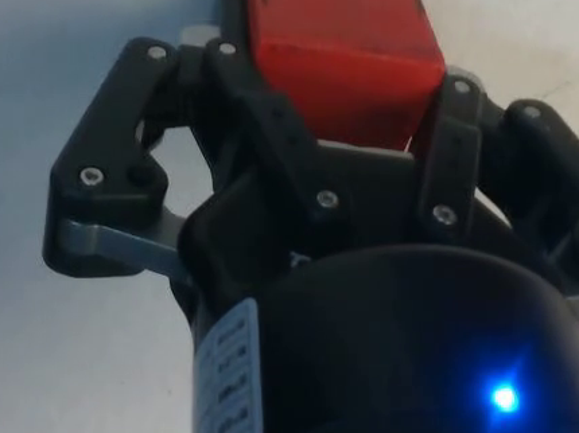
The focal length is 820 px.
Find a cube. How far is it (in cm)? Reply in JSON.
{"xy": [339, 41], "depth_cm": 21.4}
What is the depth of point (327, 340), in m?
0.112
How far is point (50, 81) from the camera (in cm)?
28.6
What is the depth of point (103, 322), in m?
0.381
